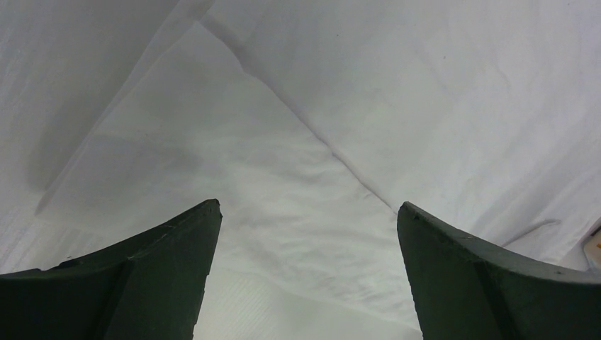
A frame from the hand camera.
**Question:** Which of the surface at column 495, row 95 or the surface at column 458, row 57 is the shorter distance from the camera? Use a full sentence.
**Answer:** The nearer to the camera, of the surface at column 495, row 95 and the surface at column 458, row 57, is the surface at column 458, row 57.

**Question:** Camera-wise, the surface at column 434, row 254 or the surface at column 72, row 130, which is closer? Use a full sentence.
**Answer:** Between the surface at column 434, row 254 and the surface at column 72, row 130, the lens is nearest to the surface at column 434, row 254.

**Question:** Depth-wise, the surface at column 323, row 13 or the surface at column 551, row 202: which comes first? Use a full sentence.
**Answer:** From the camera's viewpoint, the closer of the surface at column 323, row 13 and the surface at column 551, row 202 is the surface at column 323, row 13.

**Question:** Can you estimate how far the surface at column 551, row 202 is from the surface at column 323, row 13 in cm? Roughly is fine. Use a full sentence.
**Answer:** Measured in 3D, the distance from the surface at column 323, row 13 to the surface at column 551, row 202 is 41 centimetres.

